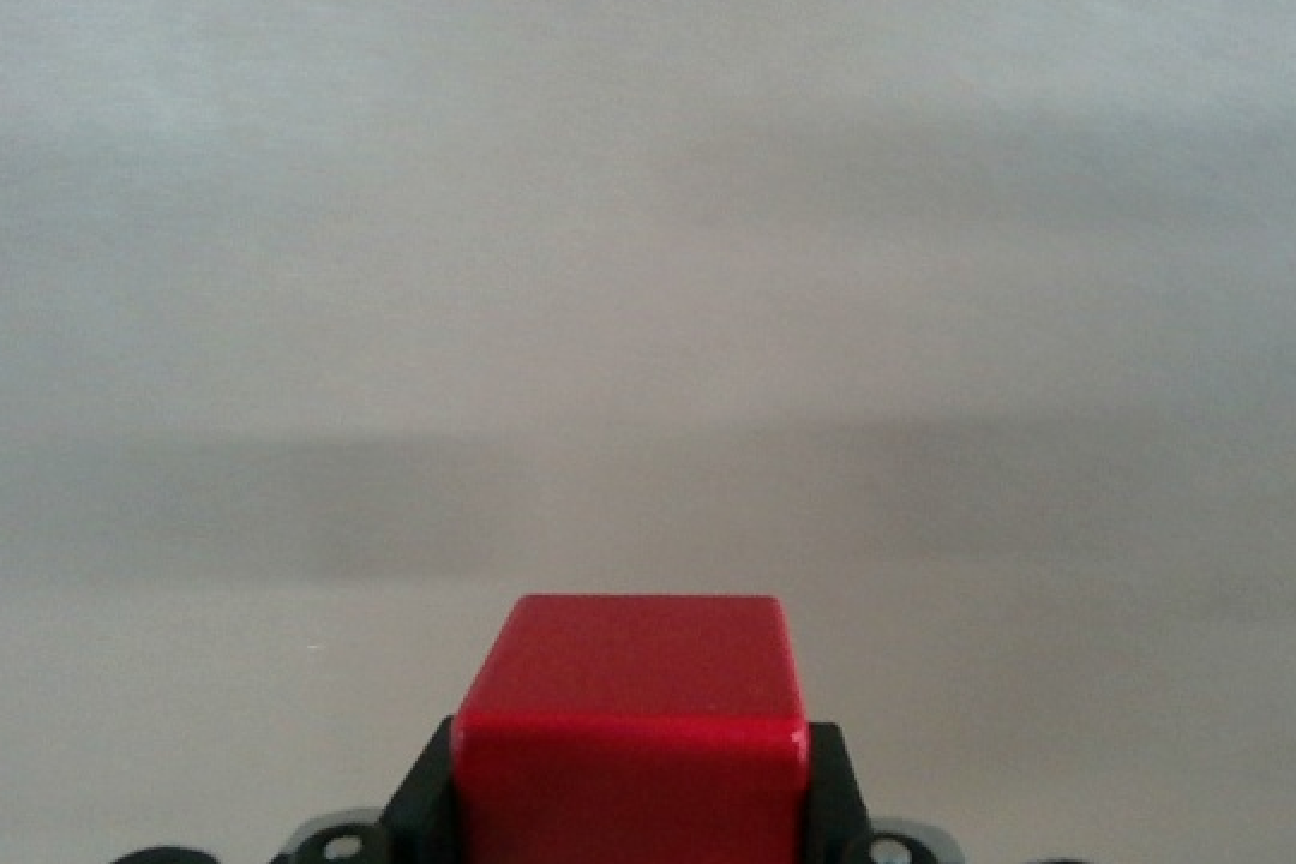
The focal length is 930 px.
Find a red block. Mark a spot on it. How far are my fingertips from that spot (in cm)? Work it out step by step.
Where the fingertips would meet: at (639, 806), depth ~ 16.4 cm
Red block: at (625, 790), depth ~ 12.7 cm
Forward = object depth - fingertip depth = 12.7 - 16.4 = -3.7 cm
Right of the fingertips ~ 0.0 cm
Down from the fingertips ~ -1.6 cm
Distance = sqrt(forward**2 + right**2 + down**2) = sqrt((-3.7)**2 + 0.0**2 + (-1.6)**2) = 4.0 cm
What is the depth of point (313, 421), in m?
0.312
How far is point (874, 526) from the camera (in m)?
0.337
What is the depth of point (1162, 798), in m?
0.388
